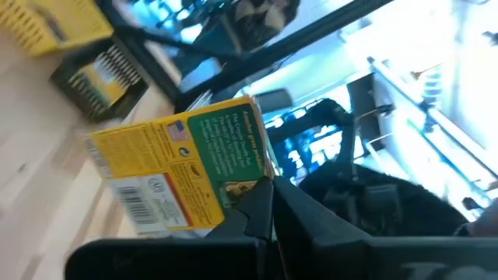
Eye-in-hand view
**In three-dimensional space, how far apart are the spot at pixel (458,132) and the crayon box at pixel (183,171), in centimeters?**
299.8 cm.

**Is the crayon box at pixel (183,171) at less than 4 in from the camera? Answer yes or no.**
No.

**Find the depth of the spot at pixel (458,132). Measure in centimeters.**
235.5 cm.

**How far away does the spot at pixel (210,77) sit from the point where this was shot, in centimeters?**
66.5 cm.

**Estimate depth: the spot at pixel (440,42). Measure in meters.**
2.860 m.

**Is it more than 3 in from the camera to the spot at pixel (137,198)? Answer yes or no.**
Yes.

